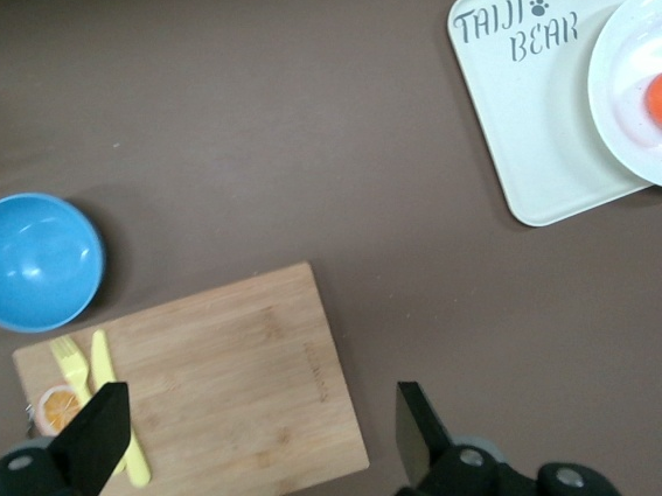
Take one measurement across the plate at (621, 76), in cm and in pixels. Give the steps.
Real size: about 17.5 cm
Edge pixels: (624, 1), (624, 166)
Size in pixels = 166 - 1 = 165 px
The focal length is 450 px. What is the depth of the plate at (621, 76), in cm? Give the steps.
Distance from the camera = focal length * real size / size in pixels = 450 * 17.5 / 165 = 47.7 cm
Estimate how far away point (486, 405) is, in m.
0.506
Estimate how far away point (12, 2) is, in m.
0.479
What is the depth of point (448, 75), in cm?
49.5
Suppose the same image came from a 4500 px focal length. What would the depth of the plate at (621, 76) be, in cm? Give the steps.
Distance from the camera = focal length * real size / size in pixels = 4500 * 17.5 / 165 = 477.3 cm
